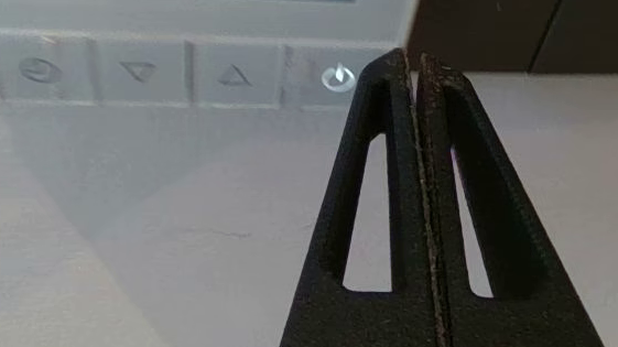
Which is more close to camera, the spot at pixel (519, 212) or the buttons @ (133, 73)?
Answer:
The spot at pixel (519, 212)
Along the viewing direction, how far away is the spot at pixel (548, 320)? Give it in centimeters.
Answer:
8.0 cm
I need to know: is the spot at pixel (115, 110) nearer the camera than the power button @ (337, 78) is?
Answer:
No
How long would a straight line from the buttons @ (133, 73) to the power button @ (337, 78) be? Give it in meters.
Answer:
0.034 m
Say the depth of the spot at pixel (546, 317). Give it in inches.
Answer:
3.2 in
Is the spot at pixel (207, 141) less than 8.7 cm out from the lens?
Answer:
No
